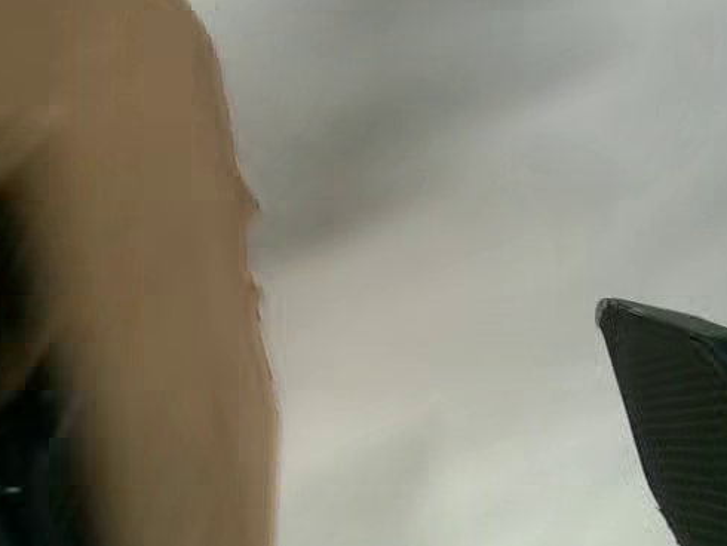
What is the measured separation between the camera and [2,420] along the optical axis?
6.7 cm

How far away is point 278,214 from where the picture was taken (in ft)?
0.54

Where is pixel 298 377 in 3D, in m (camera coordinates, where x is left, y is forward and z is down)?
(0.018, 0.161, 0.029)

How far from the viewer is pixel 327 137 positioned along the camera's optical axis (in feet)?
0.55

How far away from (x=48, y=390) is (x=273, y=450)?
0.09 m

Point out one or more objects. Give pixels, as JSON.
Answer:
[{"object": "cardboard wall", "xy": [143, 359]}]

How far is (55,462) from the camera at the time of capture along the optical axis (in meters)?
0.07

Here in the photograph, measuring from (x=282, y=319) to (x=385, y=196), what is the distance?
4.6 cm

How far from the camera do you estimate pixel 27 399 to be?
70mm

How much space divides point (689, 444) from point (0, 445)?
0.08 meters

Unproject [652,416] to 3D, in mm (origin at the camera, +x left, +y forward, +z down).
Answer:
(-42, 87, 21)

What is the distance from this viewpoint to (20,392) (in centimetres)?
7.2

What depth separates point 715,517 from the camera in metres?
0.07

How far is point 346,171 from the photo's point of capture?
0.555 feet
